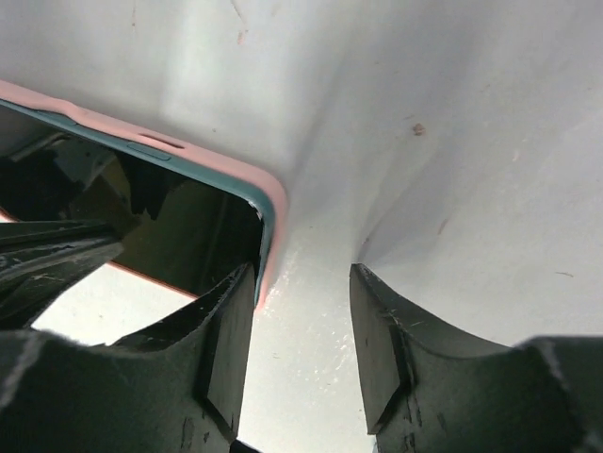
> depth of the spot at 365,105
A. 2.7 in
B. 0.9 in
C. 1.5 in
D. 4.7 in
D
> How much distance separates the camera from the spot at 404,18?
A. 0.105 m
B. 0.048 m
A
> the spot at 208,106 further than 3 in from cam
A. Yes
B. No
A
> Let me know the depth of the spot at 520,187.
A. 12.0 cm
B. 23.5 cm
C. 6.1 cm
A
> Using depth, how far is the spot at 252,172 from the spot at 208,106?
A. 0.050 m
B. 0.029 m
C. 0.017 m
B
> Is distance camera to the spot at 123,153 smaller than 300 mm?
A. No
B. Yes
B
